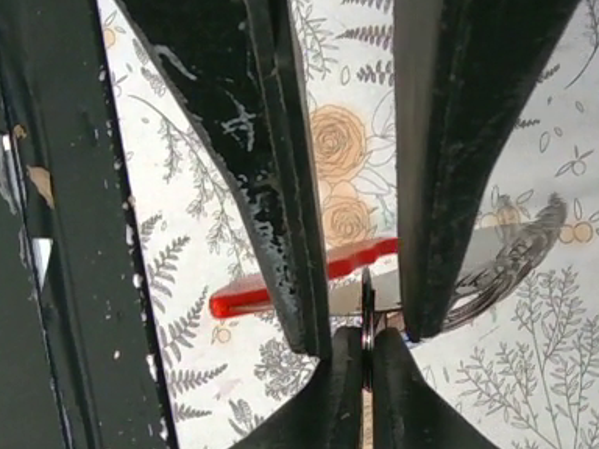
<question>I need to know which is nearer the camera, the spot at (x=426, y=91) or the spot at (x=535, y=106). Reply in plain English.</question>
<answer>The spot at (x=426, y=91) sits closer.</answer>
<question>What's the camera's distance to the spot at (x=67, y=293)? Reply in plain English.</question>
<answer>Looks like 15.4 inches.</answer>
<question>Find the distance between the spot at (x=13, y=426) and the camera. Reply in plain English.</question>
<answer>Estimated at 15.7 inches.</answer>
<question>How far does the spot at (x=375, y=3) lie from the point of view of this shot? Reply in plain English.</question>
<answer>The camera is 13.6 inches from the spot at (x=375, y=3).</answer>
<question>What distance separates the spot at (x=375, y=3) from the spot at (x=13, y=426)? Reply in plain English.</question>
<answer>12.1 inches</answer>
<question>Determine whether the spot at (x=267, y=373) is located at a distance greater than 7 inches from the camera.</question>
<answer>yes</answer>
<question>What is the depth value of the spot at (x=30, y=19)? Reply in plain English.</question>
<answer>Looks like 15.6 inches.</answer>
